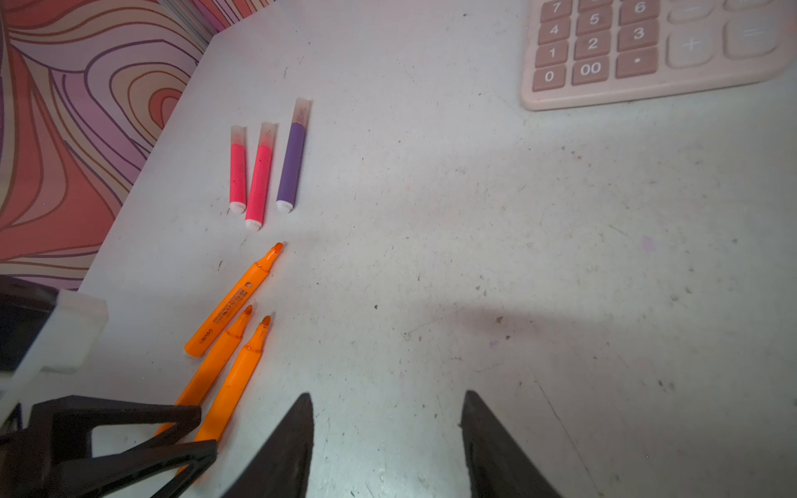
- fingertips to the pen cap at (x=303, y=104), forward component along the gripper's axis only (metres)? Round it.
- 0.28 metres
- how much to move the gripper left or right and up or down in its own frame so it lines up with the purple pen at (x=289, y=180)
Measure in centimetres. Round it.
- left: 9 centimetres, up: 2 centimetres
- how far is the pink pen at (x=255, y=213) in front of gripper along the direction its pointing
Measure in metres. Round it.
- 0.20 metres
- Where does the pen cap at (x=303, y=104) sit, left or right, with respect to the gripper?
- left
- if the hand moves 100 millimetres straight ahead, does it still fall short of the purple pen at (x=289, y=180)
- yes
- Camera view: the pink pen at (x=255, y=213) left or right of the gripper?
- left
